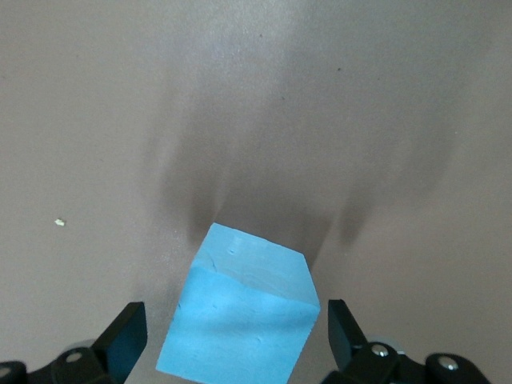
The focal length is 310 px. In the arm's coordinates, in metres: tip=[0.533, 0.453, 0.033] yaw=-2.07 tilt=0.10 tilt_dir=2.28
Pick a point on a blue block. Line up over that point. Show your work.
Blue block: at (248, 292)
Spot straight below the gripper: (237, 305)
Error right in the image ≈ 0.008 m
Error up in the image ≈ 0.026 m
Image right, in the arm's axes = (cos(yaw), sin(yaw)) = (cos(-2.07), sin(-2.07)) = (-0.479, -0.878)
Image up, in the arm's axes = (-sin(yaw), cos(yaw)) = (0.878, -0.479)
Move = error right × image right + error up × image up = 0.008 × (-0.479, -0.878) + 0.026 × (0.878, -0.479) = (0.019, -0.019) m
Target = tip + move = (0.533, 0.453) + (0.019, -0.019) = (0.552, 0.434) m
Length of the move = √(0.019² + (-0.019)²) = 0.027 m
Lined up before moving (within 0.02 m)? 0.027 ≥ 0.02, so no
